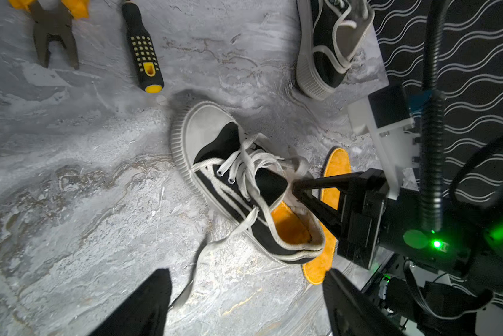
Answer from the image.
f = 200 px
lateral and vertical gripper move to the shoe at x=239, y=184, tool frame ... Left 1.0 cm and down 3.2 cm.
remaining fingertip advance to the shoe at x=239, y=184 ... 13.6 cm.
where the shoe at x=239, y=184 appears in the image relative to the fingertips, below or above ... Above.
